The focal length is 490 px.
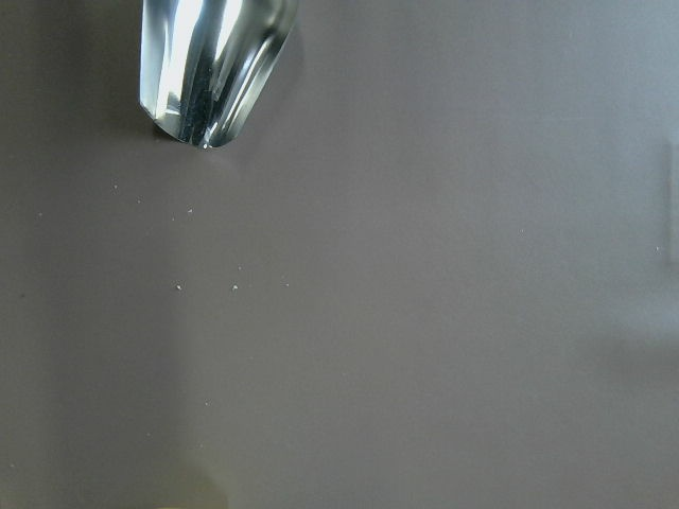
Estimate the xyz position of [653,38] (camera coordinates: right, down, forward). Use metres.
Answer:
(0.248, -0.171, 0.388)

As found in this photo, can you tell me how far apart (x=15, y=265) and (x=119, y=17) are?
0.19 m

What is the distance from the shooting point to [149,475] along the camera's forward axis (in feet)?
1.17

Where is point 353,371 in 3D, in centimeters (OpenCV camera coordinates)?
(1.0, 9.0, 37.2)

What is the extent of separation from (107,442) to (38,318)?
10.1 centimetres

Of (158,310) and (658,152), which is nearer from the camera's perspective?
(158,310)

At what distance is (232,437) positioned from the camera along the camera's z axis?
1.192 ft

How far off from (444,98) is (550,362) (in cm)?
22.3

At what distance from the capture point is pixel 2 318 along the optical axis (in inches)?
13.46

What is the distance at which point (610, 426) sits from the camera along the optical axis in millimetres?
397

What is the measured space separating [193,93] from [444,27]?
19.1 cm

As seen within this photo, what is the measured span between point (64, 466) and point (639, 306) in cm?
45.5

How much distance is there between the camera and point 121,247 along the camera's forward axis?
1.145ft

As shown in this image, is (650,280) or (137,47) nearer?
(137,47)

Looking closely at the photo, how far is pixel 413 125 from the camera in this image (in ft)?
1.21

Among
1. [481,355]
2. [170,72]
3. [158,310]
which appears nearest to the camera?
[170,72]

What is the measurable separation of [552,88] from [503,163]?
0.231 ft

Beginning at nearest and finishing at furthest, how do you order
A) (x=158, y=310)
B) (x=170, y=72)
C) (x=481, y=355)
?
(x=170, y=72) < (x=158, y=310) < (x=481, y=355)

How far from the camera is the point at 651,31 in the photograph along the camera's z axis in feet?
1.27

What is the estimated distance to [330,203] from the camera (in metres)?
0.36

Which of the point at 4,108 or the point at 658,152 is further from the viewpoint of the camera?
the point at 658,152

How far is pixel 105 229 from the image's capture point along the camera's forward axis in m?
0.35

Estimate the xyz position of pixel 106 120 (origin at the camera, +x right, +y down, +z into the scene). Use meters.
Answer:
(-0.165, -0.093, 0.345)
